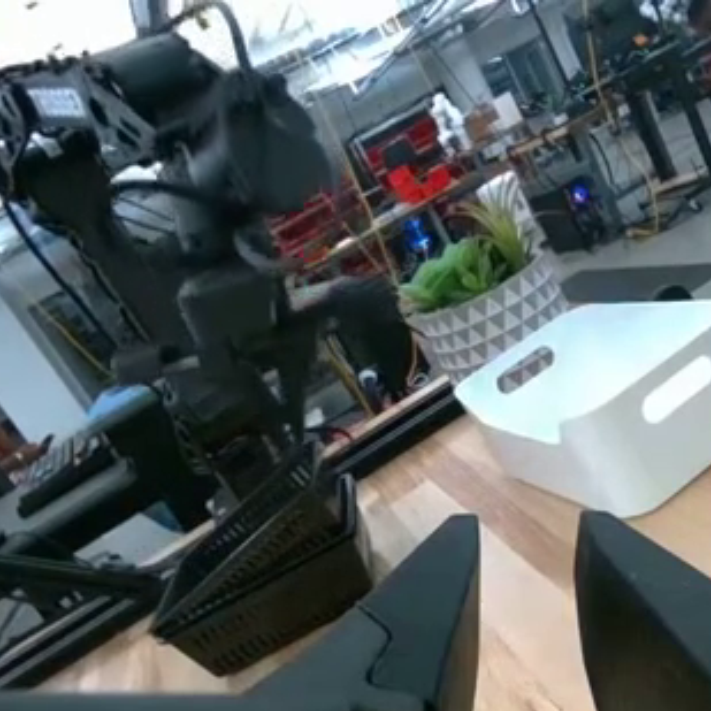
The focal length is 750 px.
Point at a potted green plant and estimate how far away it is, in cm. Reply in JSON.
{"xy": [484, 295], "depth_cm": 69.5}
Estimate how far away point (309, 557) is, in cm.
53.6
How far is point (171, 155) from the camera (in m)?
0.449
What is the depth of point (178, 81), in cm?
43.2
